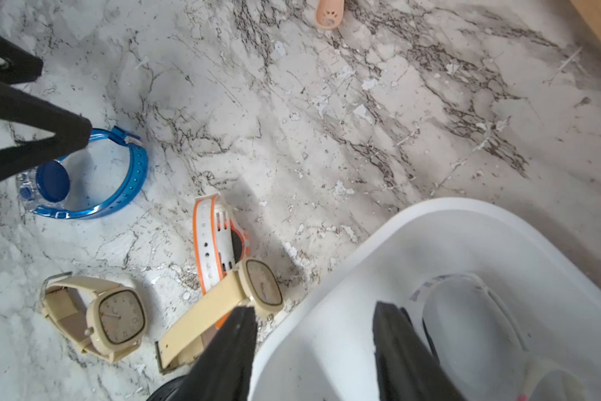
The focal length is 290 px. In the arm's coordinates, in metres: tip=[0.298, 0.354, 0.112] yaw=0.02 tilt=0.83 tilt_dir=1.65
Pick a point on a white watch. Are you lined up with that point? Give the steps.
White watch: pixel (473, 318)
Spot straight below the gripper: (311, 311)
Gap right in the image ≈ 0.094 m
Gap up in the image ≈ -0.007 m
Image right, in the arm's axes = (cos(yaw), sin(yaw)) = (cos(0.02), sin(0.02)) = (1.000, 0.020)
Image up, in the arm's axes = (-sin(yaw), cos(yaw)) = (-0.020, 1.000)
Move = gap right × image right + gap up × image up = 0.094 × (1.000, 0.020) + (-0.007) × (-0.020, 1.000) = (0.094, -0.005) m
Goal = tip + move = (0.298, 0.354) + (0.094, -0.005) = (0.392, 0.349) m
Distance to move = √(0.094² + (-0.005)²) = 0.094 m
Lined up (within 0.02 m)? 0.094 ≥ 0.02, so no
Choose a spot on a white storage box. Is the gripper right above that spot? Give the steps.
White storage box: pixel (473, 210)
Spot straight below the gripper: (311, 311)
Gap right in the image ≈ 0.076 m
Gap up in the image ≈ 0.041 m
Image right, in the arm's axes = (cos(yaw), sin(yaw)) = (cos(0.02), sin(0.02)) = (1.000, 0.020)
Image up, in the arm's axes = (-sin(yaw), cos(yaw)) = (-0.020, 1.000)
Move = gap right × image right + gap up × image up = 0.076 × (1.000, 0.020) + 0.041 × (-0.020, 1.000) = (0.075, 0.043) m
Goal = tip + move = (0.298, 0.354) + (0.075, 0.043) = (0.373, 0.397) m
Distance to move = √(0.075² + 0.043²) = 0.086 m
Lined up (within 0.02 m)? 0.086 ≥ 0.02, so no
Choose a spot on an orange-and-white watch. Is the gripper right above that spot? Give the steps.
Orange-and-white watch: pixel (209, 233)
Spot straight below the gripper: (311, 311)
Gap right in the image ≈ -0.061 m
Gap up in the image ≈ 0.035 m
Image right, in the arm's axes = (cos(yaw), sin(yaw)) = (cos(0.02), sin(0.02)) = (1.000, 0.020)
Image up, in the arm's axes = (-sin(yaw), cos(yaw)) = (-0.020, 1.000)
Move = gap right × image right + gap up × image up = -0.061 × (1.000, 0.020) + 0.035 × (-0.020, 1.000) = (-0.062, 0.034) m
Goal = tip + move = (0.298, 0.354) + (-0.062, 0.034) = (0.236, 0.388) m
Distance to move = √((-0.062)² + 0.034²) = 0.071 m
Lined up (within 0.02 m)? 0.071 ≥ 0.02, so no
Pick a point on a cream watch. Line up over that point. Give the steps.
Cream watch: pixel (117, 315)
Spot straight below the gripper: (311, 311)
Gap right in the image ≈ -0.122 m
Gap up in the image ≈ -0.009 m
Image right, in the arm's axes = (cos(yaw), sin(yaw)) = (cos(0.02), sin(0.02)) = (1.000, 0.020)
Image up, in the arm's axes = (-sin(yaw), cos(yaw)) = (-0.020, 1.000)
Move = gap right × image right + gap up × image up = -0.122 × (1.000, 0.020) + (-0.009) × (-0.020, 1.000) = (-0.122, -0.011) m
Goal = tip + move = (0.298, 0.354) + (-0.122, -0.011) = (0.176, 0.343) m
Distance to move = √((-0.122)² + (-0.011)²) = 0.122 m
Lined up before the move (within 0.02 m)? 0.122 ≥ 0.02, so no
